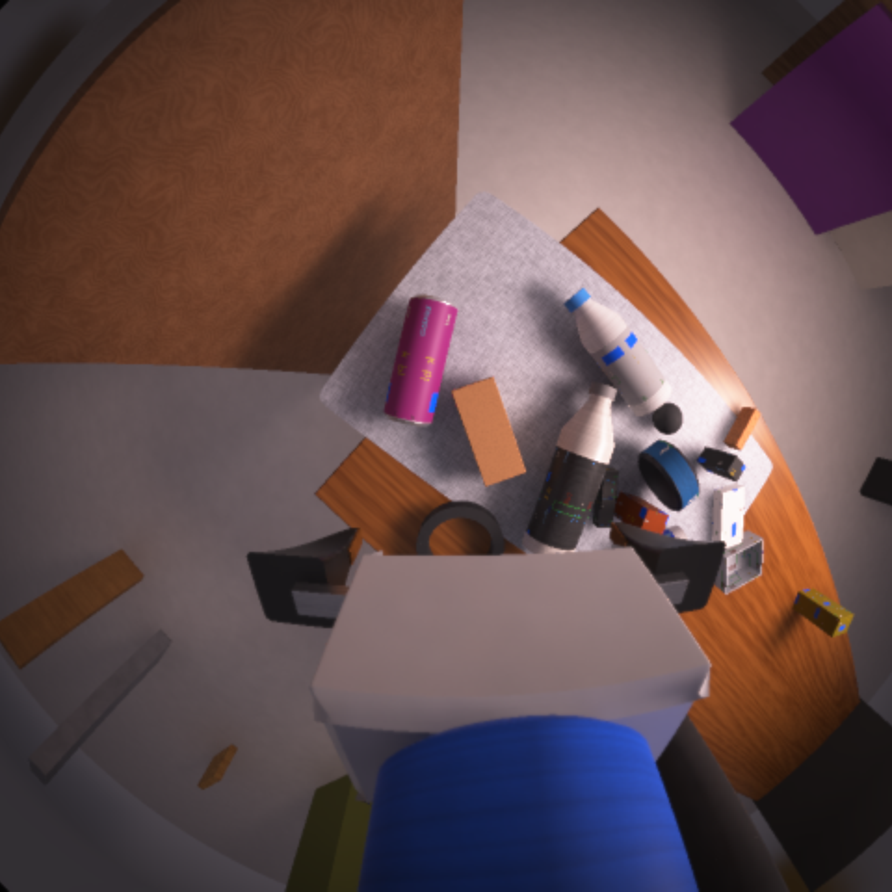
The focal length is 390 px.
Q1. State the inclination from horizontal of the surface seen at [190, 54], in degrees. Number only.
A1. 90

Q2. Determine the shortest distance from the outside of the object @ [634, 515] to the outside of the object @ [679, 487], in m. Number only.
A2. 0.015

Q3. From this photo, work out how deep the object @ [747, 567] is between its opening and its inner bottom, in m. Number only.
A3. 0.036

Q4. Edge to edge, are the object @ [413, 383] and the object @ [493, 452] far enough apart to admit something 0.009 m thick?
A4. Yes

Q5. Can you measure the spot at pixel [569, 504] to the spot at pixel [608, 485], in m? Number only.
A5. 0.075

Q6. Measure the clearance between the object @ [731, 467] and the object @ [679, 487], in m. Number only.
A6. 0.047

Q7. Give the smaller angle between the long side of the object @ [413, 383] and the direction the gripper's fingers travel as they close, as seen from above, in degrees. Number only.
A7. 76

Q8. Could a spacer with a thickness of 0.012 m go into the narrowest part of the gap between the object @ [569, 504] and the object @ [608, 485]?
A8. No

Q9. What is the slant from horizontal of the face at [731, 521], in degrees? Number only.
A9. 2

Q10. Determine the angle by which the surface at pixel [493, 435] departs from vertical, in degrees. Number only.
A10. 90

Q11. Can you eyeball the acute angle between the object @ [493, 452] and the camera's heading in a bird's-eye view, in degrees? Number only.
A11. 24

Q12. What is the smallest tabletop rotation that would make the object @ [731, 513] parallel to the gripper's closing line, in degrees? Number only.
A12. 81

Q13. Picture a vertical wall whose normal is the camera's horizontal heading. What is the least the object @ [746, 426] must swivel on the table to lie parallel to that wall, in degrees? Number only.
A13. 56

